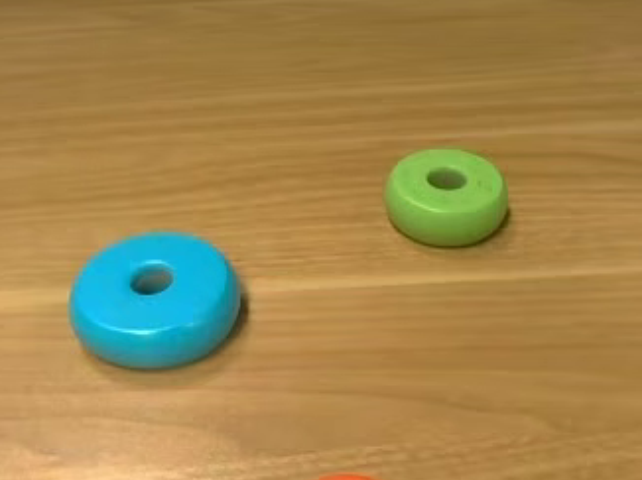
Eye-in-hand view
**what is distance of the spot at pixel [487, 176] to the camera**
roughly 33.5 cm

**Compare the depth of the spot at pixel [97, 136] and the spot at pixel [255, 248]; which is closer to the camera?**
the spot at pixel [255, 248]

**How far off is the spot at pixel [255, 248] from the spot at pixel [487, 176]?**
roughly 10.4 cm

**If I'm looking through this camera, how far away is the spot at pixel [205, 433]?**
roughly 25.4 cm

